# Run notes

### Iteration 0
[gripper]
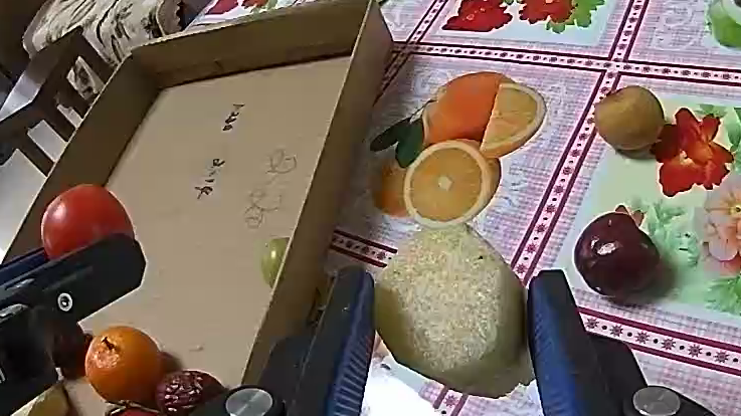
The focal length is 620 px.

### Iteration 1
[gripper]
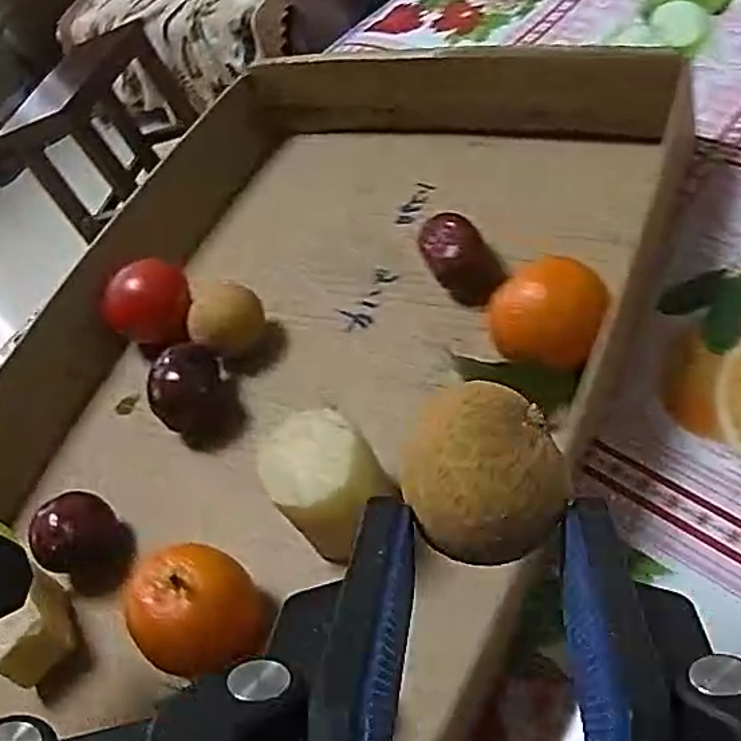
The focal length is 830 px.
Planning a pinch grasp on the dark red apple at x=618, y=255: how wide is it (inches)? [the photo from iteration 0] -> Looks like 1.0 inches.
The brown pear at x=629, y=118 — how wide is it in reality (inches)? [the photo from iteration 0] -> It measures about 1.0 inches.
